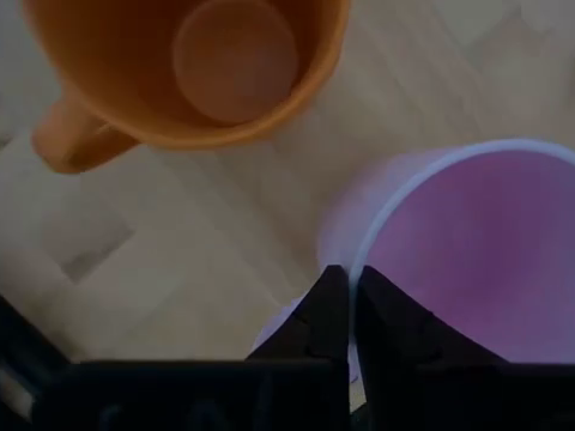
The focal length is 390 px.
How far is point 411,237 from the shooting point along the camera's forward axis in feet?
0.59

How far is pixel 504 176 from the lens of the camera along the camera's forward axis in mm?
133

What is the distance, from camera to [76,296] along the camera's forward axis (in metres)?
0.27

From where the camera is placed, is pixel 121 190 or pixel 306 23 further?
pixel 121 190

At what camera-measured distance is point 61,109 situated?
0.13 metres

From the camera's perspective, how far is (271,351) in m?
0.06

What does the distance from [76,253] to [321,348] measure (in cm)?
24.8

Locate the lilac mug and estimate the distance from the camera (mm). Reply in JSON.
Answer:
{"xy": [502, 250], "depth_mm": 154}

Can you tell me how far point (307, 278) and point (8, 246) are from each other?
0.646ft

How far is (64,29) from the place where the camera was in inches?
4.51

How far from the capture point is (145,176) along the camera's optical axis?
0.800 ft

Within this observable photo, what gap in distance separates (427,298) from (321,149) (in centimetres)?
9.6

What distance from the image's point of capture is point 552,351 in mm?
123

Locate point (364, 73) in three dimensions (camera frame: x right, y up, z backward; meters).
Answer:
(0.042, 0.076, -0.206)

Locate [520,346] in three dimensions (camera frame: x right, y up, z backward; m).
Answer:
(0.084, -0.047, -0.133)

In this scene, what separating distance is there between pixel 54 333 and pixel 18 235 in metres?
0.07

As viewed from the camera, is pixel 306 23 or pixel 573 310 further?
pixel 306 23

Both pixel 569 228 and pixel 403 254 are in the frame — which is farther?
pixel 403 254
